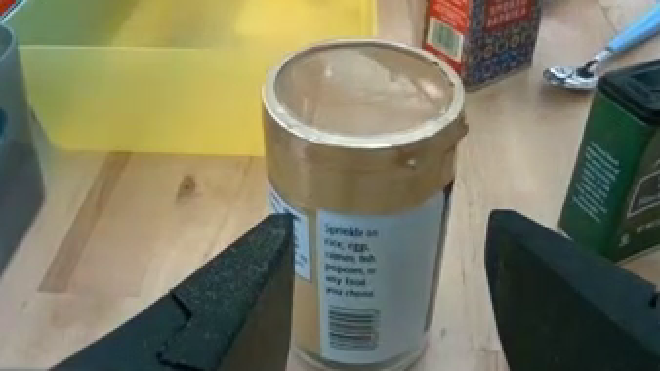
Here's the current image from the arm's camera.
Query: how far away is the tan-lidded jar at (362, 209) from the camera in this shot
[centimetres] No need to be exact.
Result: 18cm.
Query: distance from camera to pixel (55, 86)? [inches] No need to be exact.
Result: 12in.
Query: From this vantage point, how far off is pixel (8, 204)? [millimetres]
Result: 277mm.
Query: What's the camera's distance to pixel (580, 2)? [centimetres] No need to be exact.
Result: 47cm.
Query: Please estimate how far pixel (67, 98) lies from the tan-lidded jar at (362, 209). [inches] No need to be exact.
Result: 8in.
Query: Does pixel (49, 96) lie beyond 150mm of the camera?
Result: Yep.
